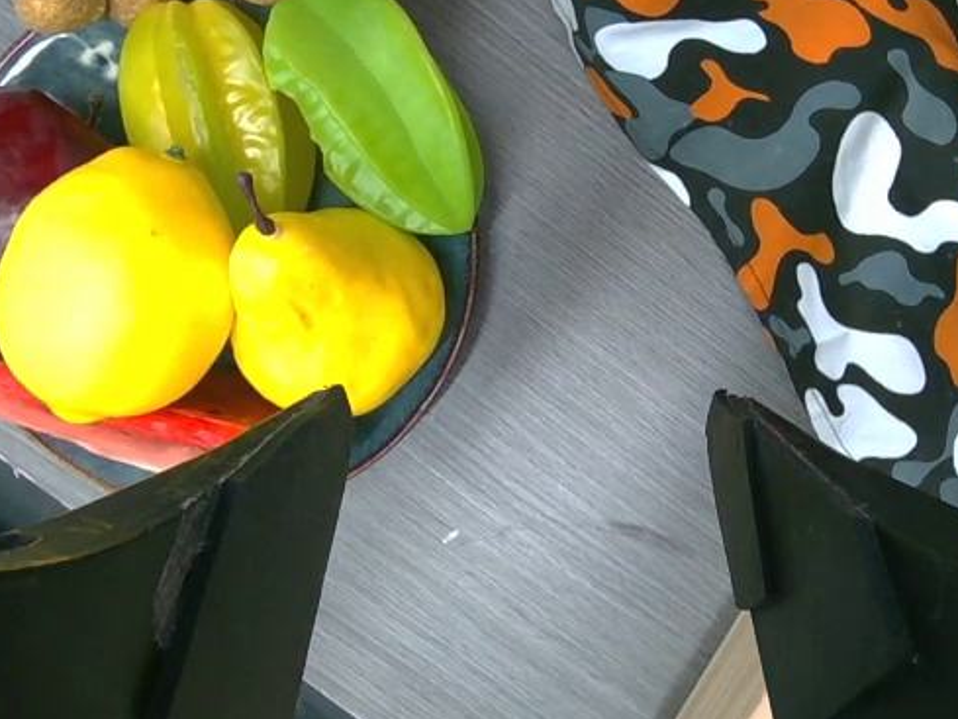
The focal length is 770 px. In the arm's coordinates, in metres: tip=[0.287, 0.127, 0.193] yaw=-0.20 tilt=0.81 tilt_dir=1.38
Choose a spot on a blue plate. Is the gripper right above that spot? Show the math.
Blue plate: at (75, 67)
Where the gripper would land: (539, 336)
Error right in the picture ≈ -0.184 m
Error up in the picture ≈ 0.106 m
Picture right, in the arm's axes = (cos(yaw), sin(yaw)) = (cos(-0.20), sin(-0.20)) = (0.980, -0.199)
Picture up, in the arm's axes = (-sin(yaw), cos(yaw)) = (0.199, 0.980)
Move = error right · picture right + error up · picture up = -0.184 · (0.980, -0.199) + 0.106 · (0.199, 0.980) = (-0.159, 0.140) m
Target = tip + move = (0.287, 0.127) + (-0.159, 0.140) = (0.128, 0.267) m
Distance to move = √((-0.159)² + 0.140²) = 0.212 m
Lined up (within 0.02 m)? 0.212 ≥ 0.02, so no
